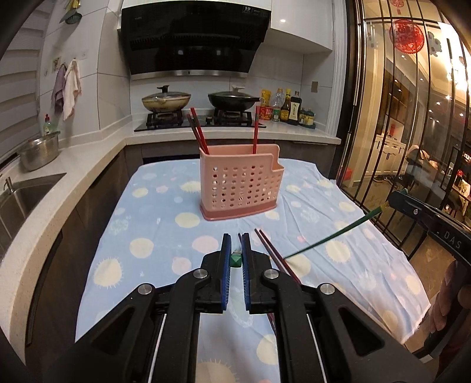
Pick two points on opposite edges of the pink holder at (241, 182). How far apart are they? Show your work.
Real size ≈ 15.9 cm
Edges: (240, 144), (242, 216)
Apparent size = sqrt((242 - 240)^2 + (216 - 144)^2) = 72 px
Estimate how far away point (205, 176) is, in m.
0.339
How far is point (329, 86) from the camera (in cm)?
103.8
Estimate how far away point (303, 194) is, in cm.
51.2
